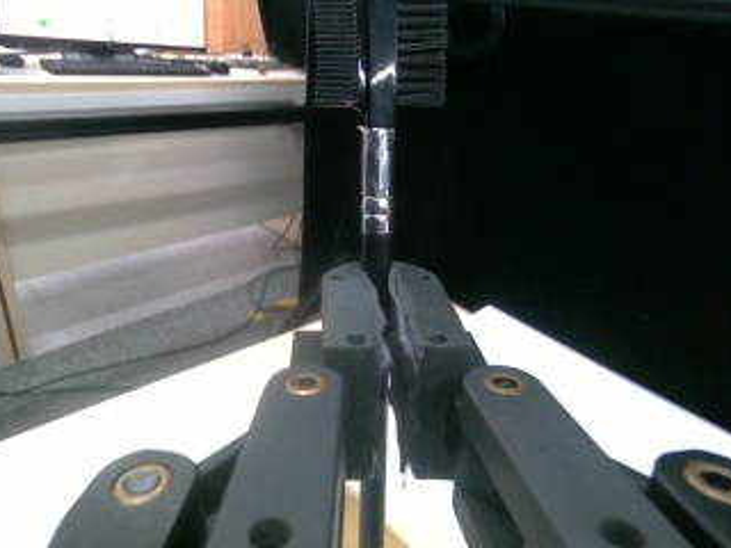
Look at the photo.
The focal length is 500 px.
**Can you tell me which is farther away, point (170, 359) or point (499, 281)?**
It's point (170, 359).

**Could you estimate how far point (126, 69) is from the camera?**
Approximately 127.6 cm.

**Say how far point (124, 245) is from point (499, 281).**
roughly 103.5 cm

